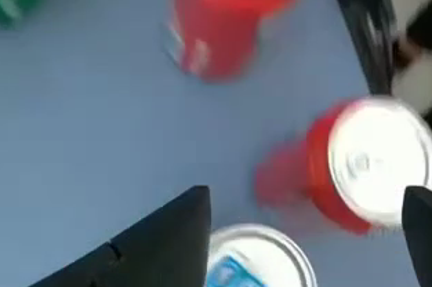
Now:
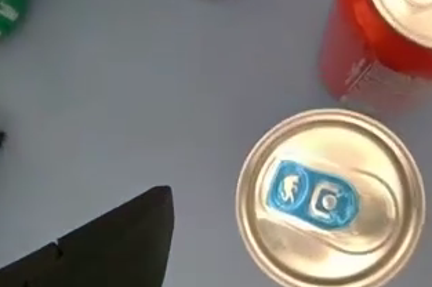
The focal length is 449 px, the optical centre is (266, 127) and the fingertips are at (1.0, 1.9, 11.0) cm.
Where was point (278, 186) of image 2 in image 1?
[217, 272]
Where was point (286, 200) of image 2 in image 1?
[218, 284]
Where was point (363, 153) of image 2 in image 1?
[284, 272]
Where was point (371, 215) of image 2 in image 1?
out of view
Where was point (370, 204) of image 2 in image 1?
out of view
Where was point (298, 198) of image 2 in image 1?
[227, 286]
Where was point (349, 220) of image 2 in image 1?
out of view
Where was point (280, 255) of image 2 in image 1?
out of view
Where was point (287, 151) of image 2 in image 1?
[232, 248]
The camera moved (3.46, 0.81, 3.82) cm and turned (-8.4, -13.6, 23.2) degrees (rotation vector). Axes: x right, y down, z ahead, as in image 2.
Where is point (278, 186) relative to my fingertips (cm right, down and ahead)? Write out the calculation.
In image 1: (217, 272)
Lens distortion: small
Corrected for the turn = (217, 272) rotated by (8.4, 13.6, -23.2) degrees = (368, 191)
Disparity in x = 368 - 278 = 90 px
Pixels from centre = 368 - 266 = 102 px
Depth = (focal length * move right - pixels from centre * move ahead) / disparity = (449 * 3.46 - 102 * 3.82) / 90 = (1553.54 - 389.64) / 90 = 1163.9 / 90 = 12.9 cm
Right of the camera = (x - centre x) * depth / focal length = (278 - 266) * 12.9 / 449 = 0.3 cm
Down from the camera = (y - centre y) * depth / focal length = (186 - 127) * 12.9 / 449 = 1.7 cm
From the fingertips = (right, down, depth) - fingertips = (0.3, 1.7, 12.9) - (1.0, 1.9, 11.0) = (-0.7, -0.2, 1.9) cm
Between the fingers? no
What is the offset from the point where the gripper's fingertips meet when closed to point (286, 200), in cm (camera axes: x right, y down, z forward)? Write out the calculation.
In image 1: (218, 284)
Lens distortion: small
Corrected for the turn = (218, 284) rotated by (8.4, 13.6, -23.2) degrees = (374, 202)
Disparity in x = 374 - 286 = 88 px
Pixels from centre = 374 - 266 = 108 px
Depth = (focal length * move right - pixels from centre * move ahead) / disparity = (449 * 3.46 - 108 * 3.82) / 88 = (1553.54 - 412.56) / 88 = 1140.98 / 88 = 13.0 cm
Right of the camera = (x - centre x) * depth / focal length = (286 - 266) * 13.0 / 449 = 0.6 cm
Down from the camera = (y - centre y) * depth / focal length = (200 - 127) * 13.0 / 449 = 2.1 cm
From the fingertips = (right, down, depth) - fingertips = (0.6, 2.1, 13.0) - (1.0, 1.9, 11.0) = (-0.4, 0.2, 2.0) cm
Between the fingers? no
